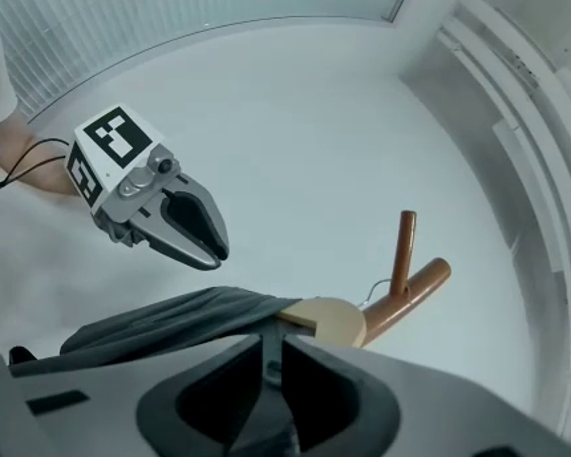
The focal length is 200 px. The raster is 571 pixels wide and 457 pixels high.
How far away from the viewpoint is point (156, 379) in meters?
0.050

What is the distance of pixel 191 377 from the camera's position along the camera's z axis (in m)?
0.056

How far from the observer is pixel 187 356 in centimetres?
6.9

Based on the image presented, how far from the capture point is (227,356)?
0.075 m

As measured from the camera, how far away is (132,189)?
0.154 m

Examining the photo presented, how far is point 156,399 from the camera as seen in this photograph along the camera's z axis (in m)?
0.041

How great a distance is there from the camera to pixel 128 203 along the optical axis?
0.152 m

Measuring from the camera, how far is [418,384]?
50 millimetres
